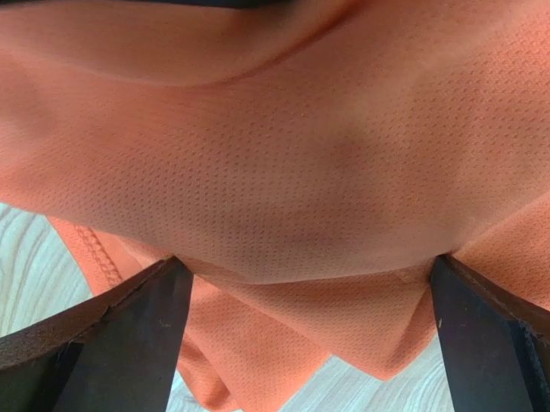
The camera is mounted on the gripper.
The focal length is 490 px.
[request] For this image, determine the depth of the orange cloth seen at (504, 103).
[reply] About 11 cm.
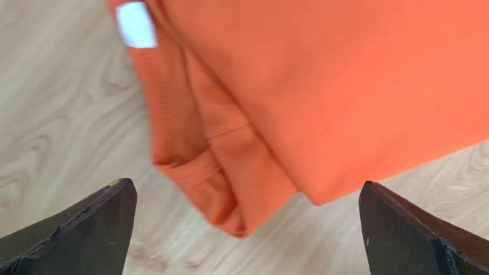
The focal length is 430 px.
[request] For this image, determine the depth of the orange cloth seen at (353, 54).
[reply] About 23 cm.
